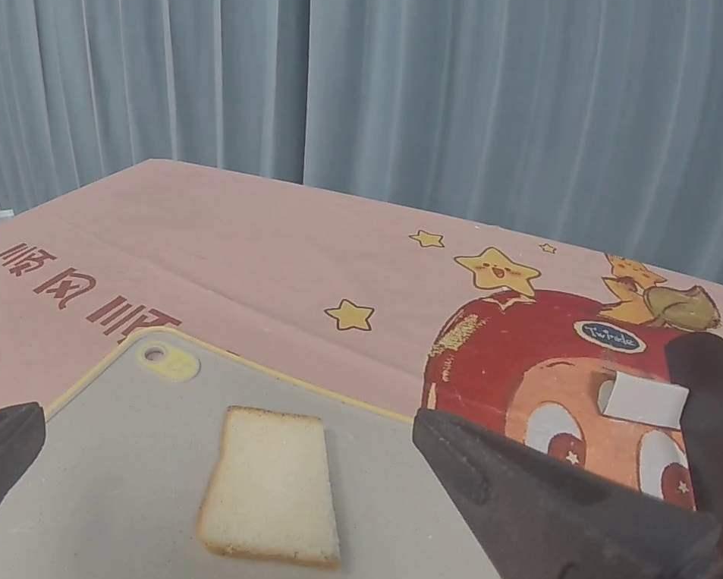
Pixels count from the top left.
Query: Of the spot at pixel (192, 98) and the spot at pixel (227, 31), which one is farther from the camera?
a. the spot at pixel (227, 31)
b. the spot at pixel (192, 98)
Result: b. the spot at pixel (192, 98)
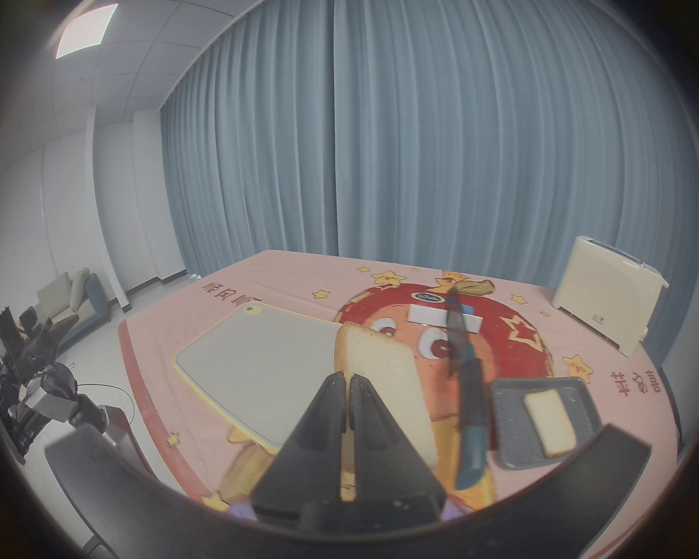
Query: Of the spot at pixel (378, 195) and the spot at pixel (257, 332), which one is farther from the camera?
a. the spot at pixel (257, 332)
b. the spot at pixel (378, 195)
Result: b. the spot at pixel (378, 195)
